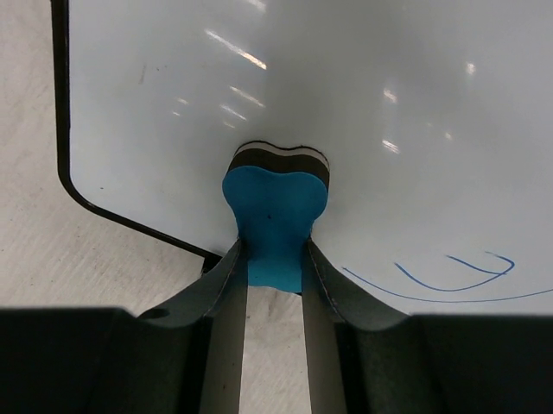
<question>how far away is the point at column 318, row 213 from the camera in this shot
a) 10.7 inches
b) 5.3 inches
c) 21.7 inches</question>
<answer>b</answer>
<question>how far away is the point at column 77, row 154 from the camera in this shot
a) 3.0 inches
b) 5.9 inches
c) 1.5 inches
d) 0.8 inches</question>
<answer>b</answer>
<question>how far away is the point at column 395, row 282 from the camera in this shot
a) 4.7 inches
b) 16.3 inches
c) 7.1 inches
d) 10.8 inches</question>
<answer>c</answer>
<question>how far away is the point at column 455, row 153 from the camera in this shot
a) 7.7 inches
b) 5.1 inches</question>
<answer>b</answer>
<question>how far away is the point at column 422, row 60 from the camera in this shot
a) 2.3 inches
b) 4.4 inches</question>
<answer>b</answer>
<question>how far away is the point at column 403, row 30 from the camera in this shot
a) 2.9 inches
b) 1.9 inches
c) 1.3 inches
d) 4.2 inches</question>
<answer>d</answer>
